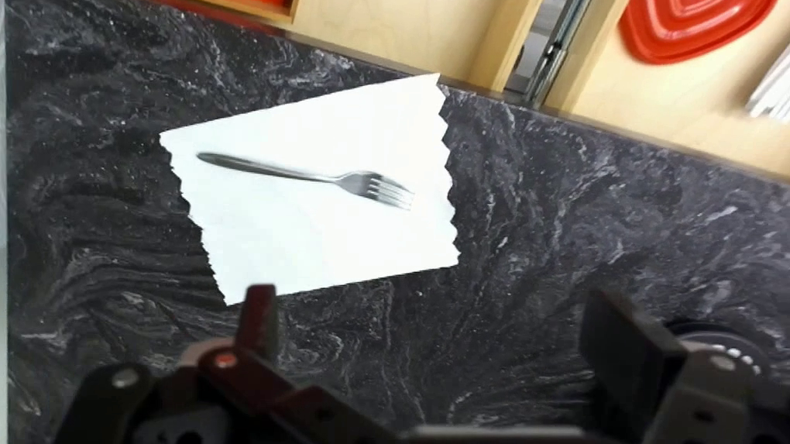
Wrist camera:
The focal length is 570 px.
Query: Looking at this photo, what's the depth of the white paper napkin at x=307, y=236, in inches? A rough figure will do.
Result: About 22 inches.
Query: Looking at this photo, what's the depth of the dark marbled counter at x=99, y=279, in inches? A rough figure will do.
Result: About 23 inches.
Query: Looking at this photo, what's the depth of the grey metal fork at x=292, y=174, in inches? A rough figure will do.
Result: About 21 inches.
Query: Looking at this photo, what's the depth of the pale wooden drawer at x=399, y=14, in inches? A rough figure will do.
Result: About 24 inches.
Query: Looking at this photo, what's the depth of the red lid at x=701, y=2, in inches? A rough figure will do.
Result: About 23 inches.
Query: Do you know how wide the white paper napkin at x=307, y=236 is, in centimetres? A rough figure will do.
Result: About 24 centimetres.
